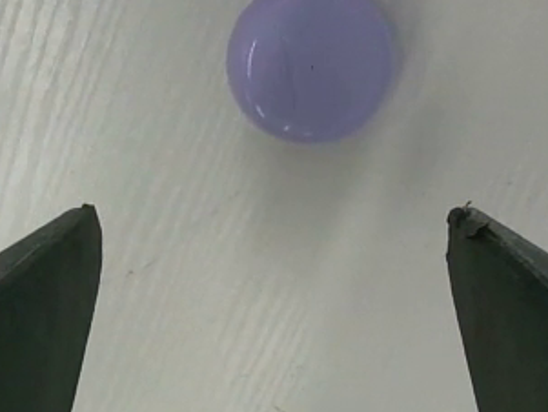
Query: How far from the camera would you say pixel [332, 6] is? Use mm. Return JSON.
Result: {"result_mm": 199}
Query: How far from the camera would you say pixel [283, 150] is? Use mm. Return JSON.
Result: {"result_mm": 228}
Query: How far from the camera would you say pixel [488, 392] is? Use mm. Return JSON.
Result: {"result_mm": 126}
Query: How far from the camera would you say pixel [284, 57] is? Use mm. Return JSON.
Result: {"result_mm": 201}
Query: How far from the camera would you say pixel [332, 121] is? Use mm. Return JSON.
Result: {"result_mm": 208}
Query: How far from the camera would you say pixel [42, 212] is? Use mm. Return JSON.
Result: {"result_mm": 236}
